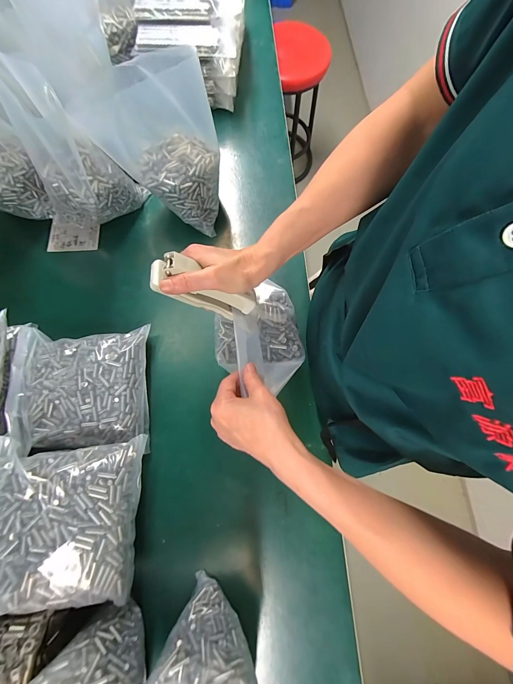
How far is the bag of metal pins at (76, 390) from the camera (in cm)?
42.1
